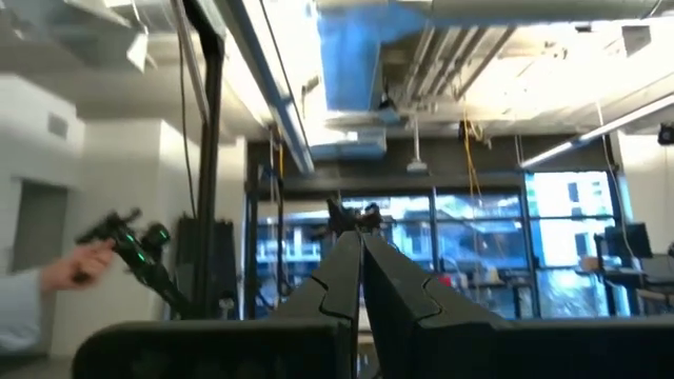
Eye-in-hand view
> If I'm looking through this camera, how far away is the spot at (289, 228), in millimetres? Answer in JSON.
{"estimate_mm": 4530}
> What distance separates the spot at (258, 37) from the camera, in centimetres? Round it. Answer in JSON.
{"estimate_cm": 184}
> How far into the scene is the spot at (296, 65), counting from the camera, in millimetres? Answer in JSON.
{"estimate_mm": 3136}
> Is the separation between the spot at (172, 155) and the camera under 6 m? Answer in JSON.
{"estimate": true}
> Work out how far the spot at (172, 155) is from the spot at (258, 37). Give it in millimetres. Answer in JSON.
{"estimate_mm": 2627}
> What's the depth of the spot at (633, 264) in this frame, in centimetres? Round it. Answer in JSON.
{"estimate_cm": 338}
